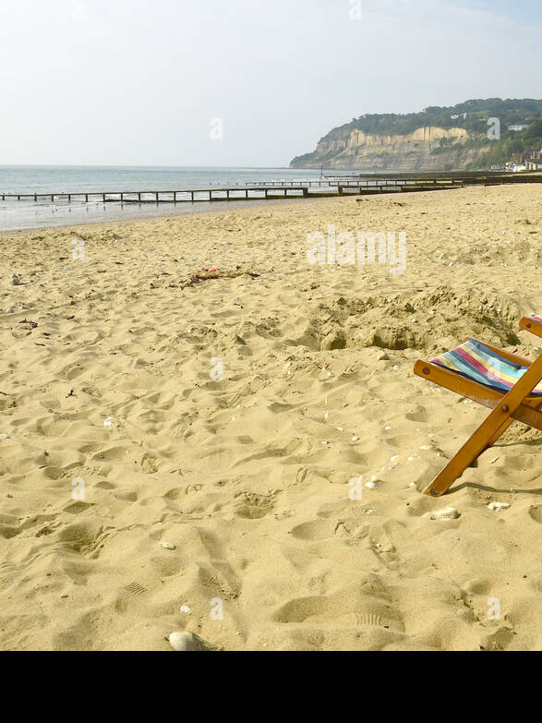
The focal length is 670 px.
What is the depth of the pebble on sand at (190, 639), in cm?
198.6
